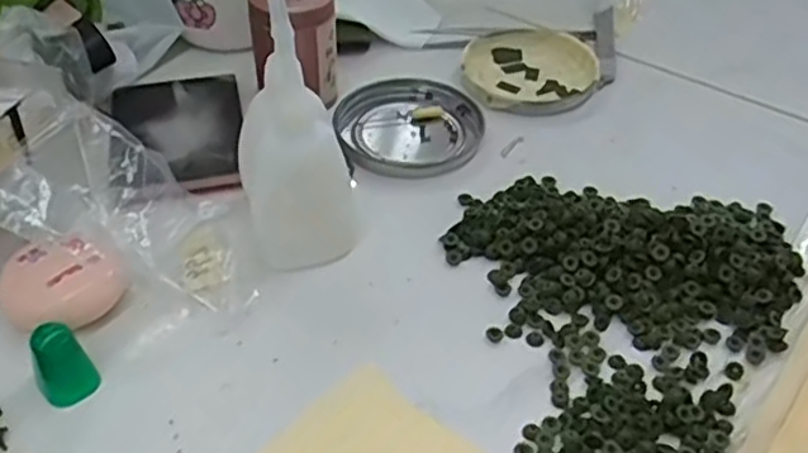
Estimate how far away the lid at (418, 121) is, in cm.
43.3
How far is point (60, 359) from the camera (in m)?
0.29
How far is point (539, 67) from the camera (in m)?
0.46
